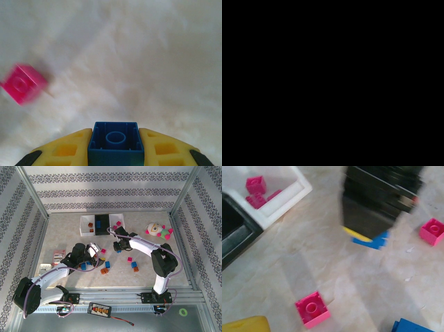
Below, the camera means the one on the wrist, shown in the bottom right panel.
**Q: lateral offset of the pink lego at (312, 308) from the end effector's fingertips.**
Close to 61 millimetres to the left.

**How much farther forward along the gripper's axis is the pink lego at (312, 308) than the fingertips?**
109 millimetres or so.

